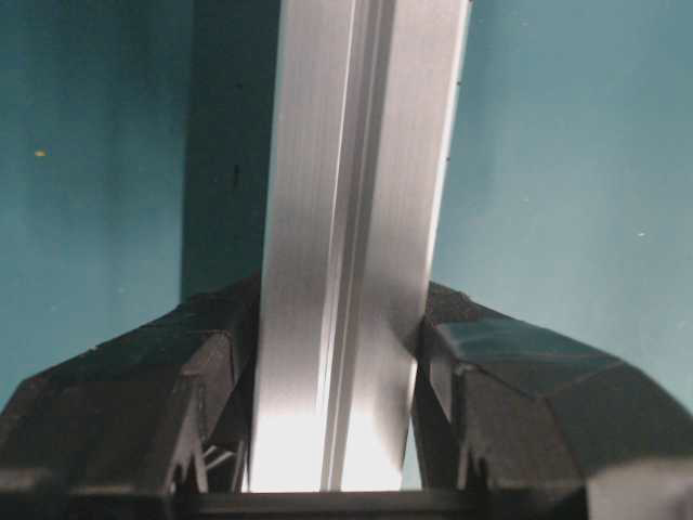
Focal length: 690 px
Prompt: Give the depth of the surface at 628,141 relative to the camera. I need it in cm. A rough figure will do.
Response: About 18 cm

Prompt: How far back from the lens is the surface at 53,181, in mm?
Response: About 172 mm

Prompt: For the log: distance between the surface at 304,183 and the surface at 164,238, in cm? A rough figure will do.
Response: About 7 cm

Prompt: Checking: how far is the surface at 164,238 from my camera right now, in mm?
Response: About 177 mm

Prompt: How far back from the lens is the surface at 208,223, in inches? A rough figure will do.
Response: About 7 in

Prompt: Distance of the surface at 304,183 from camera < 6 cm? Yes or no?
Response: No

